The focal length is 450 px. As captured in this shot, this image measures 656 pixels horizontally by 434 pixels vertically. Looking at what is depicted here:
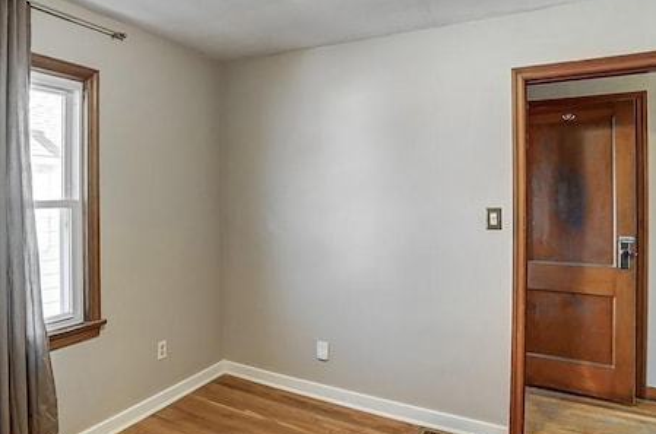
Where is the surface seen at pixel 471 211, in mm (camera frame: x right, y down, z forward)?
(810, -37, 2701)

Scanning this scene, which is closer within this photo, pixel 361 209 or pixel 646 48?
pixel 646 48

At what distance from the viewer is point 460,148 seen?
2705 millimetres

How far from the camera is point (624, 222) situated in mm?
3269

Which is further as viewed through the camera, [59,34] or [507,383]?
[507,383]

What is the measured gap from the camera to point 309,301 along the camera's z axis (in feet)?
10.4

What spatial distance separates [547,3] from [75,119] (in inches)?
101

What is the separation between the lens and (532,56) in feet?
8.32

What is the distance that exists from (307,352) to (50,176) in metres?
2.01

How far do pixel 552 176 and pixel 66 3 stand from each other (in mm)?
3318

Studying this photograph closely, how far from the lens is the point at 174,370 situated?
9.89 ft

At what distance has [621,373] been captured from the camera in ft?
10.7

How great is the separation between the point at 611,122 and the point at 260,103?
2.41 m

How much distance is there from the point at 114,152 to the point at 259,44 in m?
1.20

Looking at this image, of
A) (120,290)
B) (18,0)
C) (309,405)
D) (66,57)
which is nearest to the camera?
(18,0)

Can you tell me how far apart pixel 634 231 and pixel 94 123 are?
11.5ft

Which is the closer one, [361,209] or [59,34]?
[59,34]

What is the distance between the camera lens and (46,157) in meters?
2.20

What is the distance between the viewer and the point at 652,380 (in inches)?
130

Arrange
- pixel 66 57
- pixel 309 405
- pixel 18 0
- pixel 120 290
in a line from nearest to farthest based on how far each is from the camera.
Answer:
pixel 18 0
pixel 66 57
pixel 120 290
pixel 309 405

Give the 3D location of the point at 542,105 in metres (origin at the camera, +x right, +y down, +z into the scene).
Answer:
(1.51, -0.79, 3.37)

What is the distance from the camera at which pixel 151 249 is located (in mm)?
2779

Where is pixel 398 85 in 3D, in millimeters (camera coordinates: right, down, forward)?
(422, -817, 2823)
